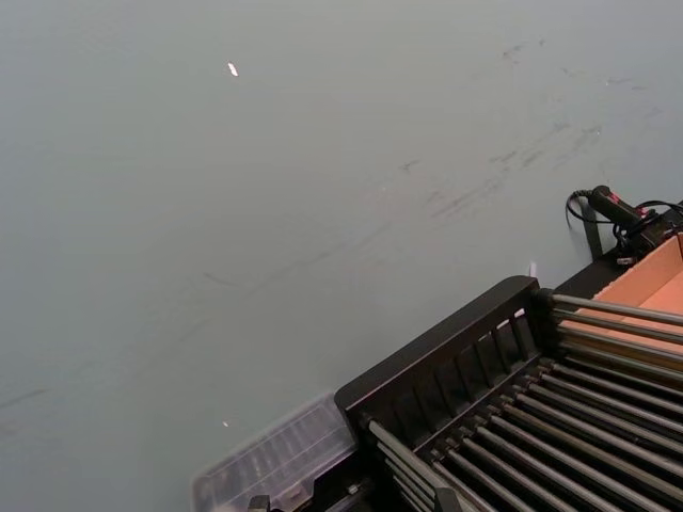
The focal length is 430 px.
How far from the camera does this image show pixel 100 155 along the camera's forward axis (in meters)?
0.34

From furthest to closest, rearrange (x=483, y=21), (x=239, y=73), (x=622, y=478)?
(x=483, y=21) → (x=239, y=73) → (x=622, y=478)

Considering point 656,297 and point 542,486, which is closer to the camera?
point 542,486

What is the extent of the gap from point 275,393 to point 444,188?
0.925 feet

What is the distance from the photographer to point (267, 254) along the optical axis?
40.1 cm

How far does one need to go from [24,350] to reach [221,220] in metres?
0.20

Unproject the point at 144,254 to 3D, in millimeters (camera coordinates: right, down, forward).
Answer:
(-174, -2, 367)

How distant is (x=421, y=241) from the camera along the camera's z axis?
46.2cm

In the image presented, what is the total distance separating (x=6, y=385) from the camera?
359 mm

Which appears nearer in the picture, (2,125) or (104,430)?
(2,125)

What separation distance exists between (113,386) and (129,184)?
18.7 centimetres

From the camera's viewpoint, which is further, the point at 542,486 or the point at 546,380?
the point at 546,380

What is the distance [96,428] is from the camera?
390 millimetres

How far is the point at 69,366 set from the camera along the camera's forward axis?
370 mm

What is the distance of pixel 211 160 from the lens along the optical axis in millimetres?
362

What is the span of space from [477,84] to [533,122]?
9.3 centimetres

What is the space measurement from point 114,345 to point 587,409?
16.13 inches

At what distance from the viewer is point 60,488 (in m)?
0.39

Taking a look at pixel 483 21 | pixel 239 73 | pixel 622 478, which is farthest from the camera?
pixel 483 21

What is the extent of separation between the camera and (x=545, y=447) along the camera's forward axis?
32.9cm

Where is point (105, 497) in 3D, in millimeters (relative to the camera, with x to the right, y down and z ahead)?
(-231, 233, 403)

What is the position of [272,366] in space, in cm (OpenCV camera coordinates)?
(-7.4, 11.2, 43.1)

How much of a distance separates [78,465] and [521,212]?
54.0cm
